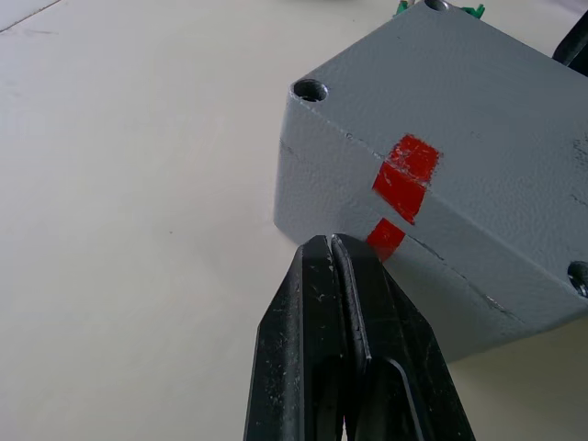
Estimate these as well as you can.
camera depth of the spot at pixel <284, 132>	91 millimetres.
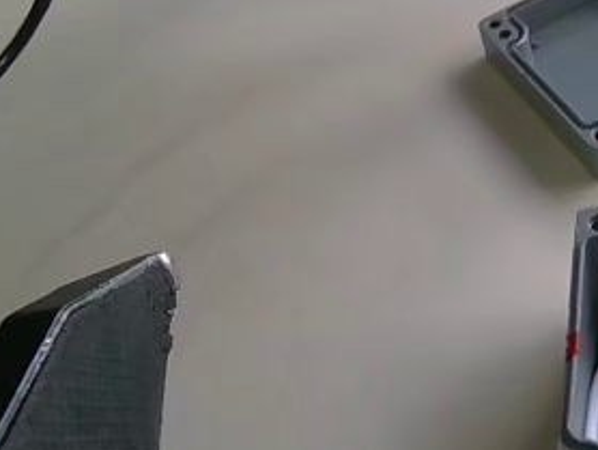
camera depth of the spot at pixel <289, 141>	314 millimetres.
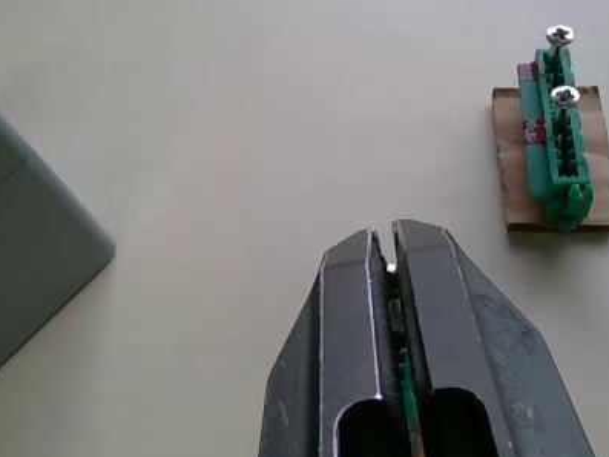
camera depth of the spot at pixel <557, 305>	136 millimetres.
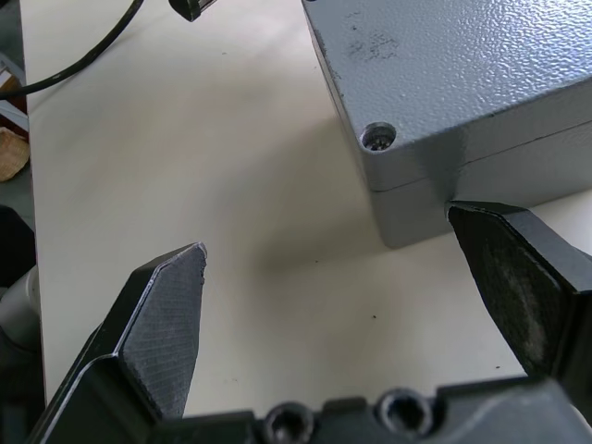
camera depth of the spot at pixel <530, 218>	74 millimetres.
